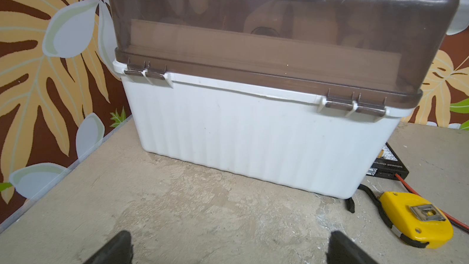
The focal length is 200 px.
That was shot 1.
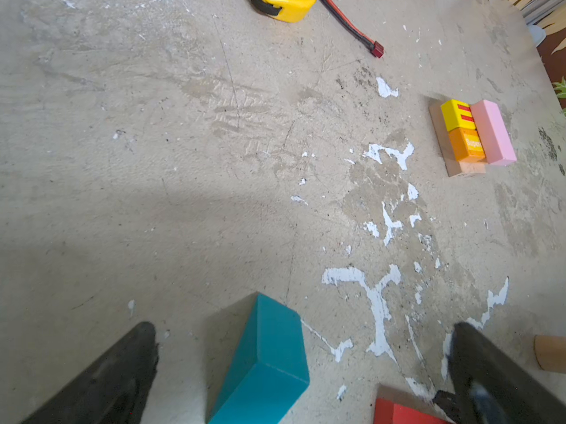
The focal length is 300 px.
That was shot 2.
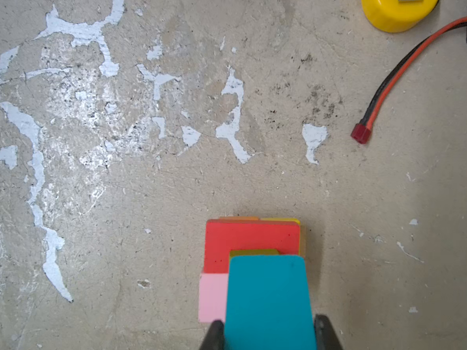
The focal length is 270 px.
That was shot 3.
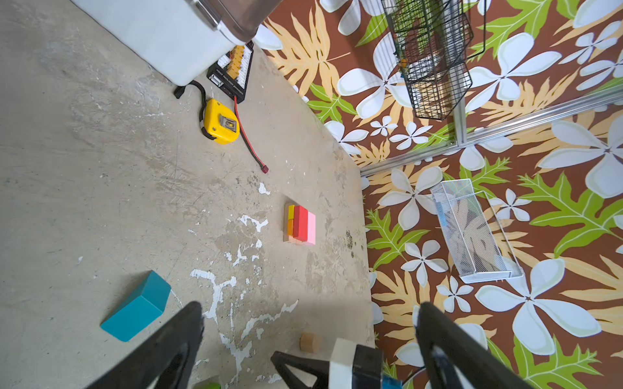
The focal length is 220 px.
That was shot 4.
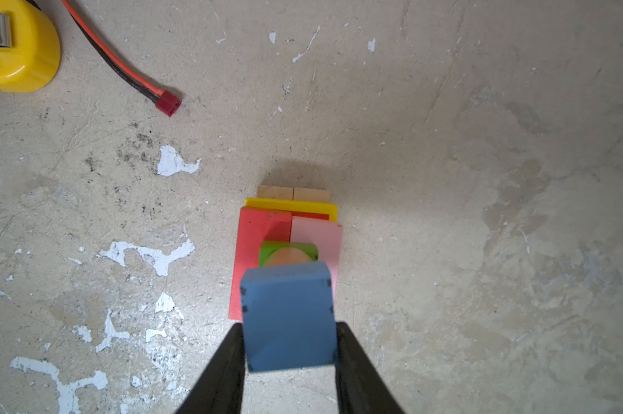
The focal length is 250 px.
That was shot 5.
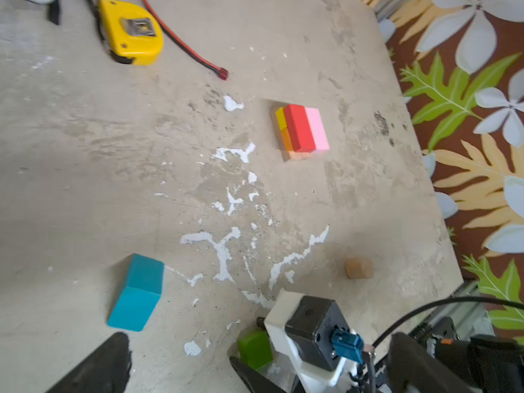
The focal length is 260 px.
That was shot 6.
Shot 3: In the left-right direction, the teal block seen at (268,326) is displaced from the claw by 0.3 cm to the right.
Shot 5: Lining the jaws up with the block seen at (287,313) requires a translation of 0.1 cm to the right and 2.0 cm up.
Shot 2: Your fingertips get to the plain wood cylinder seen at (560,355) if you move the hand 23.6 cm to the right, 17.6 cm down and 10.9 cm forward.
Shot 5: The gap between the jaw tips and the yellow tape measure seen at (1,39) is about 22.9 cm.
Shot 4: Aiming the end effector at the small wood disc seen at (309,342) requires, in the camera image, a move down.
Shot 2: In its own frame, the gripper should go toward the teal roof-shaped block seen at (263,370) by 1.6 cm to the left and 4.1 cm down.
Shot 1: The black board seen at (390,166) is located 31.1 cm from the end effector's fingertips.
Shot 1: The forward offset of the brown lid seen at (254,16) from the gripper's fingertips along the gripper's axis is 14.5 cm.
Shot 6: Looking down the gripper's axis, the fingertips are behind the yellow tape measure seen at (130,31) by 25.4 cm.
